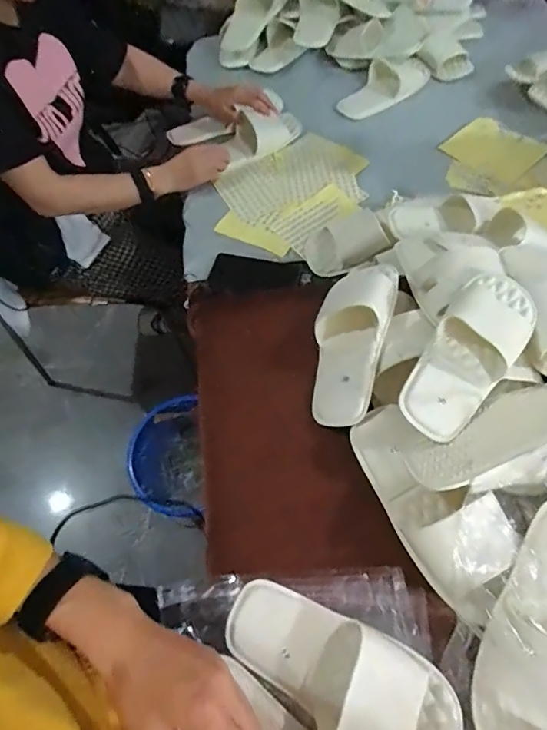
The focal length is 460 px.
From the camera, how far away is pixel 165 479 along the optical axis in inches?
46.36

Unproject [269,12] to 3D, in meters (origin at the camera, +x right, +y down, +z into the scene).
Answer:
(-0.010, -0.870, 1.146)

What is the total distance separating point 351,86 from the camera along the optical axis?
3.530 ft

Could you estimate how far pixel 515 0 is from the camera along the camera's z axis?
122.7 centimetres

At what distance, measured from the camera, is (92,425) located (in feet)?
4.87

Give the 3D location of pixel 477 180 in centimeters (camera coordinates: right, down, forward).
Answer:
(40.2, -36.2, 91.3)

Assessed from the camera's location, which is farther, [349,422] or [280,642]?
[349,422]

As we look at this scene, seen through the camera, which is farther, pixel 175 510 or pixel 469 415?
pixel 175 510

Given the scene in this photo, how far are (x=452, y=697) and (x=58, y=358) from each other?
141.2 cm

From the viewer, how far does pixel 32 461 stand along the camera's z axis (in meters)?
1.46

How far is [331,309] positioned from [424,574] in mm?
328

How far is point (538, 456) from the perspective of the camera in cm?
45.3

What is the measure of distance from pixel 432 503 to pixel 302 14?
3.856ft

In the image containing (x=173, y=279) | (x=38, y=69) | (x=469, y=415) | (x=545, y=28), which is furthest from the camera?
(x=545, y=28)

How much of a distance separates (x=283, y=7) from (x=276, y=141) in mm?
442

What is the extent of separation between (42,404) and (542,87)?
1568 mm

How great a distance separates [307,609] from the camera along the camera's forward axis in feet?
1.57

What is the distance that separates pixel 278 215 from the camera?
90.8 cm

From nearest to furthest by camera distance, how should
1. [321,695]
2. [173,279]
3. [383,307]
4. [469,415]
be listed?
[321,695] < [469,415] < [383,307] < [173,279]

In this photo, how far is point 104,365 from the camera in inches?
59.54

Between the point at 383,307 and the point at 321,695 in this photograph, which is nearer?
the point at 321,695

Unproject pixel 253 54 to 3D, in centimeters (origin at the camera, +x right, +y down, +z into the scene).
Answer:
(-5.1, -77.9, 116.3)

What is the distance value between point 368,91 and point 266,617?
1085 millimetres
